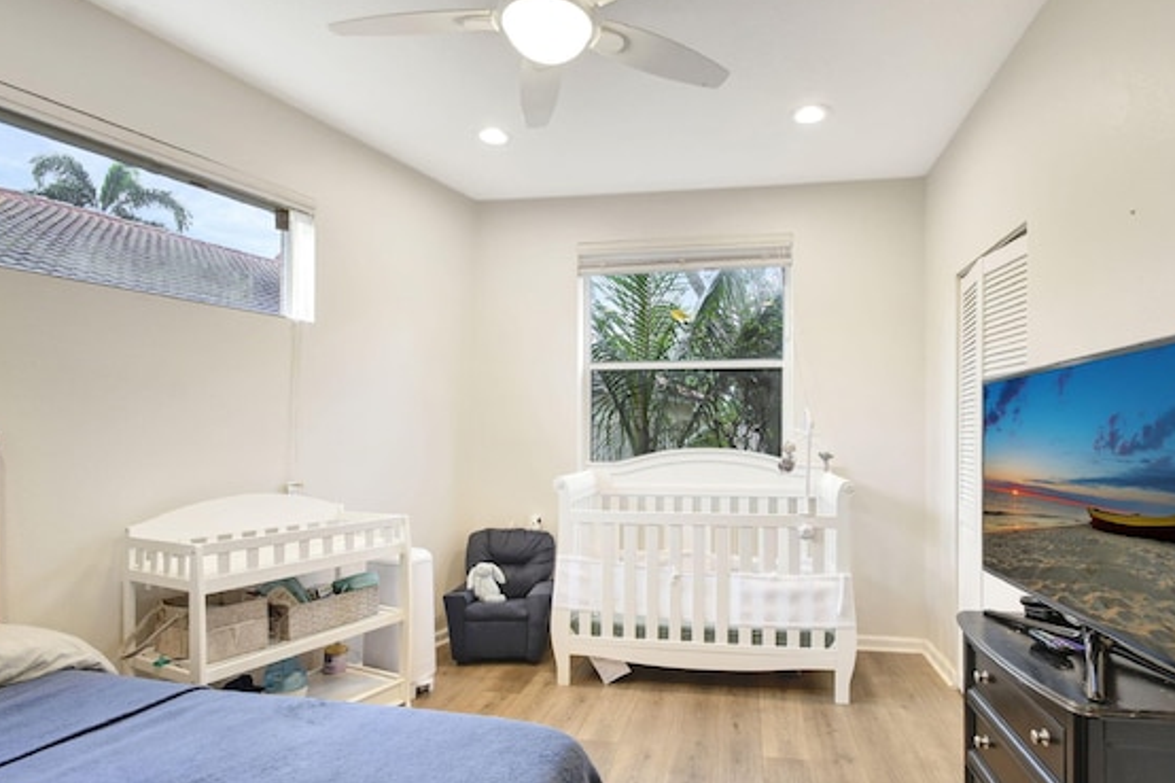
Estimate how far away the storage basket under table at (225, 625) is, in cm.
196.9
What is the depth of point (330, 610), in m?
2.260
